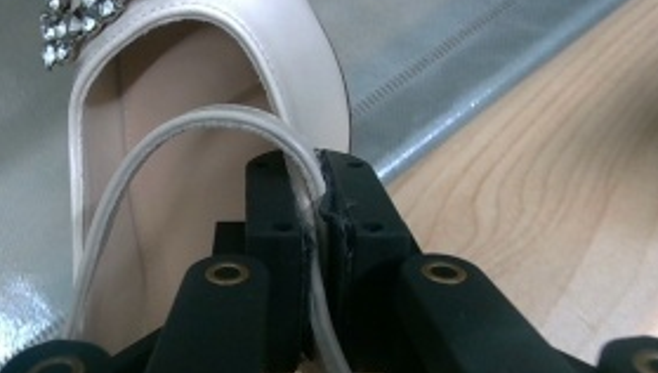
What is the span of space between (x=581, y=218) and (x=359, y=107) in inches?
3.28

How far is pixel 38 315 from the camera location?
0.151 metres

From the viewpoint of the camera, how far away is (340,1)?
20.4 cm

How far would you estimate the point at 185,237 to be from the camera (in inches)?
6.30

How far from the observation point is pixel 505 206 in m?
0.181

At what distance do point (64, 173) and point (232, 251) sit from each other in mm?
109

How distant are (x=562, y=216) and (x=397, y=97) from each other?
6.8cm

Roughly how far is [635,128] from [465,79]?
62mm

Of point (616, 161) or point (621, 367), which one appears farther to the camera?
point (616, 161)

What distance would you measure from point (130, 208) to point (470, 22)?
143 millimetres

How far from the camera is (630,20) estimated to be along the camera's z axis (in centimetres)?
21.3

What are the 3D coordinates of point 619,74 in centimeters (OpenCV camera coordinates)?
(10.6, -4.1, 20.3)

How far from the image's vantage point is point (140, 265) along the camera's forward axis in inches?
6.20

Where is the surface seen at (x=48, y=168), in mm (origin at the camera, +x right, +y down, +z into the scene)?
(-99, -6, 170)

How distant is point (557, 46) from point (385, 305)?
15.2 centimetres

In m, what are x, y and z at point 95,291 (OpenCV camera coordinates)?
(-0.073, 0.033, 0.152)

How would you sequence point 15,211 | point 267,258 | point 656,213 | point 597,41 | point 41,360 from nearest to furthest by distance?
1. point 41,360
2. point 267,258
3. point 15,211
4. point 656,213
5. point 597,41

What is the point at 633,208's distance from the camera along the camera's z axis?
0.184m

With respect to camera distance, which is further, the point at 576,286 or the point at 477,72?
the point at 477,72

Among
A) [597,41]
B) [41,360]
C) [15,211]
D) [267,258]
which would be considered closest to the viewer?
[41,360]

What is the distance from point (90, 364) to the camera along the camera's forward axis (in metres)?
0.059

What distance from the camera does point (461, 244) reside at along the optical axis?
174 mm
